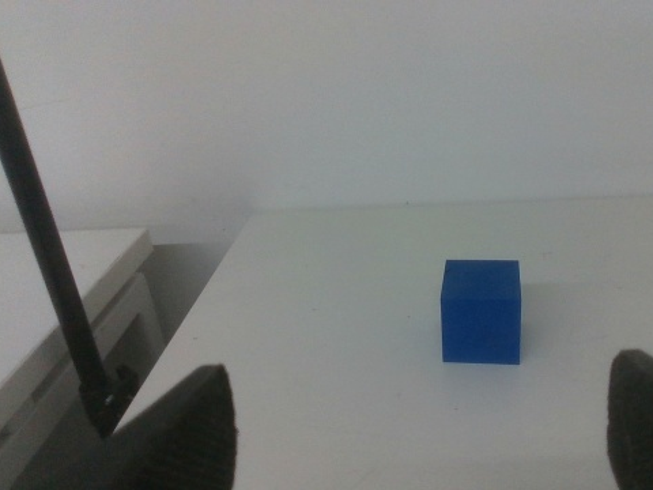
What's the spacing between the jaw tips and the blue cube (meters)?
0.274 m

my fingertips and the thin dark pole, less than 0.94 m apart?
yes

